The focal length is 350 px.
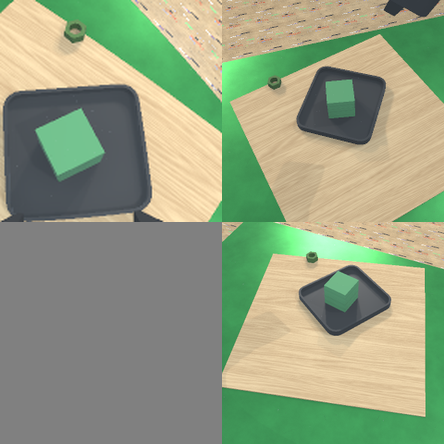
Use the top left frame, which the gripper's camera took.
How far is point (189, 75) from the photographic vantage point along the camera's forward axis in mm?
453

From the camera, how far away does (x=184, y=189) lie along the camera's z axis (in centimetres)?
40.1

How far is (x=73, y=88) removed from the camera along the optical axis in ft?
1.344

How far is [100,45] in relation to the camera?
449mm

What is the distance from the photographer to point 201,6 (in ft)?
5.417

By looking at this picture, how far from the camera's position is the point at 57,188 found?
38.2cm

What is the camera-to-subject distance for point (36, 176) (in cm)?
38.3
